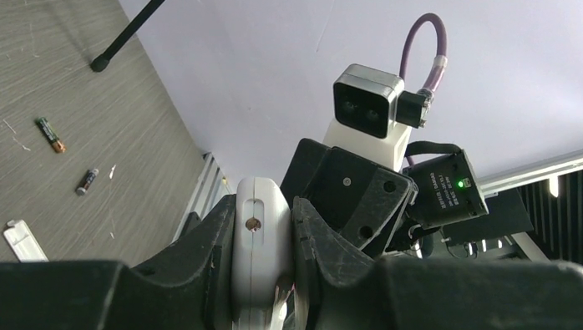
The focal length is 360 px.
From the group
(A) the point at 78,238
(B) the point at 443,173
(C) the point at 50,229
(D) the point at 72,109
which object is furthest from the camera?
(D) the point at 72,109

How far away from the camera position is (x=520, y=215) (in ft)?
3.162

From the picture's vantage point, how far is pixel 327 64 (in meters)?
0.732

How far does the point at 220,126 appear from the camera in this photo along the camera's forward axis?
0.791 m

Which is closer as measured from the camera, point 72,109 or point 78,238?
point 78,238

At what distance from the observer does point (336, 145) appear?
264 mm

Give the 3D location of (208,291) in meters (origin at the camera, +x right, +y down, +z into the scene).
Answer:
(-0.017, 0.026, 0.075)

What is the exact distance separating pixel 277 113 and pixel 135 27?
0.360 metres

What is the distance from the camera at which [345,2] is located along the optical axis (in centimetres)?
67.6

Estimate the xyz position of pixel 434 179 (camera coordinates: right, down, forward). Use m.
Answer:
(0.115, 0.011, 0.298)

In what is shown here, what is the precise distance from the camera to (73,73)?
1.504 feet

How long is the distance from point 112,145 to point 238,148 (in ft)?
1.154

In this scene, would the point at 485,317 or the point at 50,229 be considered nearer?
the point at 485,317

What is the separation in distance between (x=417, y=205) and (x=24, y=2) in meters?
0.496

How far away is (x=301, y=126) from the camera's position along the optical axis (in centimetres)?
79.8

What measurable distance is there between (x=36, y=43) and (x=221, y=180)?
498mm

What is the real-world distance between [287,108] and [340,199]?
1.806ft

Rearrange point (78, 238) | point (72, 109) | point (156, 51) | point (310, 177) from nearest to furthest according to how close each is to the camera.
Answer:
point (310, 177) < point (78, 238) < point (72, 109) < point (156, 51)

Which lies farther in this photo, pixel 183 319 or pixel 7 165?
pixel 7 165

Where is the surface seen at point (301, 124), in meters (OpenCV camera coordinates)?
(0.022, -0.088, 0.795)

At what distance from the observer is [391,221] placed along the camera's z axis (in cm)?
23.4

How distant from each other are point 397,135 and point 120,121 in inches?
17.22

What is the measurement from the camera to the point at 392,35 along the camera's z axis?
70.8cm
